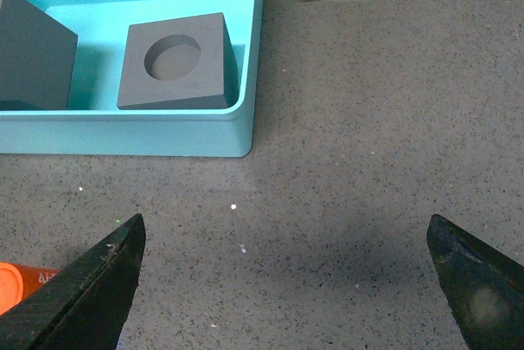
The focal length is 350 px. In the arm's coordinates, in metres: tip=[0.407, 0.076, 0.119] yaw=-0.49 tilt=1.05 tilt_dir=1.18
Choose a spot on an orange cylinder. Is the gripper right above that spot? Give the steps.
Orange cylinder: pixel (3, 284)
Where the gripper would land: (300, 299)
Gap right in the picture ≈ -0.196 m
Gap up in the picture ≈ 0.000 m
Picture right, in the arm's axes = (cos(yaw), sin(yaw)) = (cos(-0.49), sin(-0.49)) = (0.882, -0.471)
Picture up, in the arm's axes = (-sin(yaw), cos(yaw)) = (0.471, 0.882)
Move = gap right × picture right + gap up × picture up = -0.196 × (0.882, -0.471) + 0.000 × (0.471, 0.882) = (-0.173, 0.092) m
Goal = tip + move = (0.407, 0.076) + (-0.173, 0.092) = (0.234, 0.168) m
Length of the move = √((-0.173)² + 0.092²) = 0.196 m
Lined up (within 0.02 m)? 0.196 ≥ 0.02, so no
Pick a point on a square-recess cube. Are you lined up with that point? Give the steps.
Square-recess cube: pixel (24, 51)
Where the gripper would land: (300, 299)
Gap right in the picture ≈ -0.236 m
Gap up in the picture ≈ 0.196 m
Picture right, in the arm's axes = (cos(yaw), sin(yaw)) = (cos(-0.49), sin(-0.49)) = (0.882, -0.471)
Picture up, in the arm's axes = (-sin(yaw), cos(yaw)) = (0.471, 0.882)
Move = gap right × picture right + gap up × picture up = -0.236 × (0.882, -0.471) + 0.196 × (0.471, 0.882) = (-0.116, 0.284) m
Goal = tip + move = (0.407, 0.076) + (-0.116, 0.284) = (0.291, 0.360) m
Length of the move = √((-0.116)² + 0.284²) = 0.307 m
Lined up (within 0.02 m)? 0.307 ≥ 0.02, so no
